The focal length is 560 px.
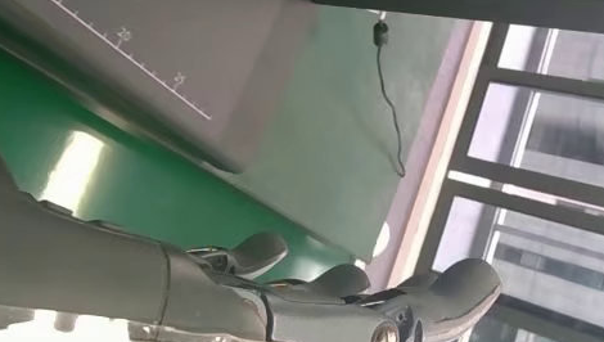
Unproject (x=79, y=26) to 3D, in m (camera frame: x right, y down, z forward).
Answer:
(-0.109, -0.071, 0.275)

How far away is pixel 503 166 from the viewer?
2879 mm

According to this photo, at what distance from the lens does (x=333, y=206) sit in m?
0.603

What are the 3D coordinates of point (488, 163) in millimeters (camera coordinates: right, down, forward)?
(1012, -39, 2923)

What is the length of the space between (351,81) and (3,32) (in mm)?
340

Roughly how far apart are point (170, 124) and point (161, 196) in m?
0.110

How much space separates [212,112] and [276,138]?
11.9 cm

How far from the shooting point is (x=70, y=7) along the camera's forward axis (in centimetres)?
26.9

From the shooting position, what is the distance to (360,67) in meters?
0.557

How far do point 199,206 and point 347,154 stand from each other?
186 millimetres

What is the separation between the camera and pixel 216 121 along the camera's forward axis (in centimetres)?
37.3

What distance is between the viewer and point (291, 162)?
51.0cm

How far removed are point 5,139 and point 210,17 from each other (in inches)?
5.42

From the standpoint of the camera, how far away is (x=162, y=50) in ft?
1.049

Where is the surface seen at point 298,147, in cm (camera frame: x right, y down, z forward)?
(-0.2, -2.2, 51.2)

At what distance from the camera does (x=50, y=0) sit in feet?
0.856

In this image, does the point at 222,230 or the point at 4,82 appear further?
the point at 222,230

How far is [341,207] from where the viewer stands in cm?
61.9

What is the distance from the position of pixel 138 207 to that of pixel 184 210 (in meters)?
0.047
